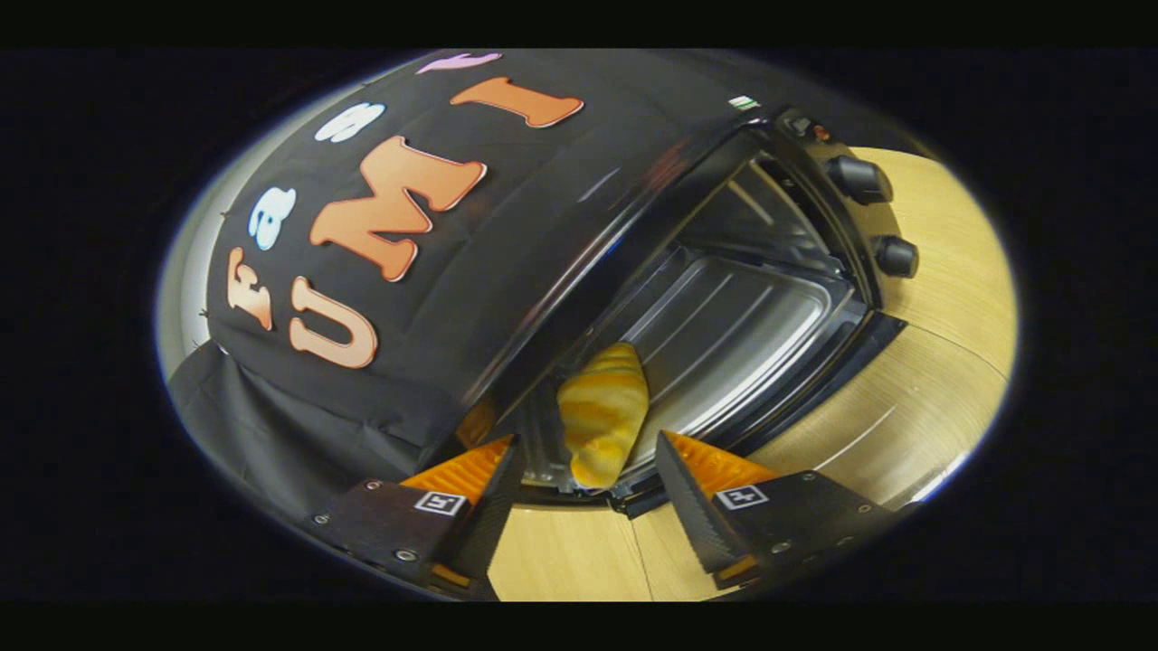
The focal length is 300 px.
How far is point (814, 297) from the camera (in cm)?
13.4
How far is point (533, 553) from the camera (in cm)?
30.9
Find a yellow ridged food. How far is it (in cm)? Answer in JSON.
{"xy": [601, 396], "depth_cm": 21.2}
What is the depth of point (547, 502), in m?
0.203
